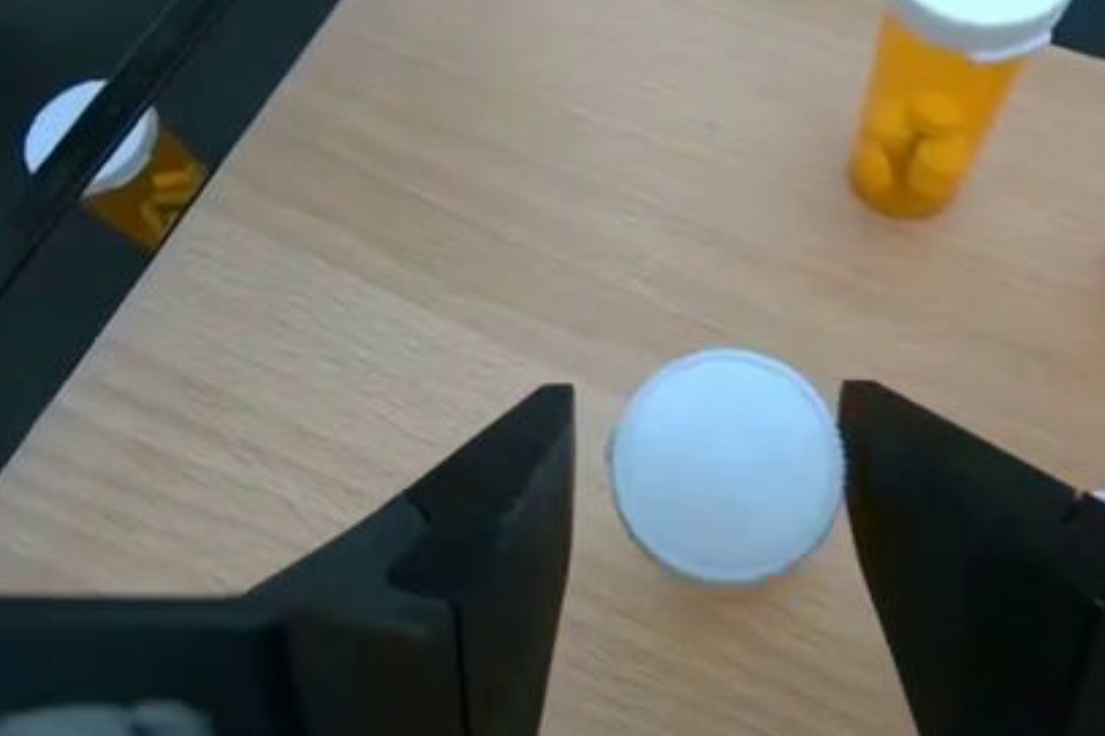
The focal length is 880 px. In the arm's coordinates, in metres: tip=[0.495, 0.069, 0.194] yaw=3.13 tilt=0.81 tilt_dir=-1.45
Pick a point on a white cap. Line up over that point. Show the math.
White cap: pixel (728, 460)
Spot straight below the gripper: (704, 415)
Offset right in the picture ≈ 0.003 m
Offset up in the picture ≈ -0.008 m
Picture right, in the arm's axes = (cos(yaw), sin(yaw)) = (cos(3.13), sin(3.13)) = (-1.000, 0.012)
Picture up, in the arm's axes = (-sin(yaw), cos(yaw)) = (-0.012, -1.000)
Move = offset right * picture right + offset up * picture up = 0.003 * (-1.000, 0.012) + (-0.008) * (-0.012, -1.000) = (-0.003, 0.008) m
Target = tip + move = (0.495, 0.069) + (-0.003, 0.008) = (0.492, 0.077) m
Length of the move = sqrt((-0.003)^2 + 0.008^2) = 0.009 m
Already lined up (within 0.02 m)? 0.009 < 0.02, so yes
